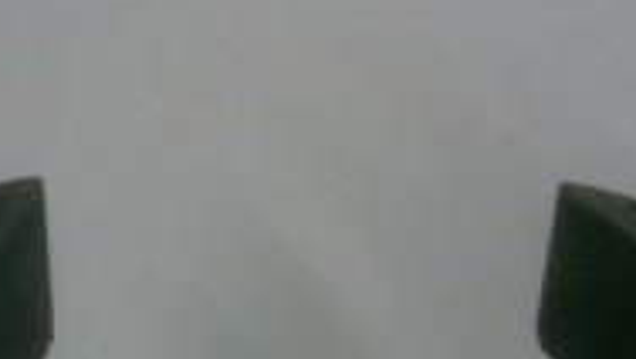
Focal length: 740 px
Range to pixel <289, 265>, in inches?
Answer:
8 in
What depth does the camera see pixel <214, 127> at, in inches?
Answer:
9 in
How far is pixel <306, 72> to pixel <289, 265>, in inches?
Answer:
3 in
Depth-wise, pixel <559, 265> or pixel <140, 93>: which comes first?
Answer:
pixel <559, 265>
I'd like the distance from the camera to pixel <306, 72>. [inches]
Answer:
9 in
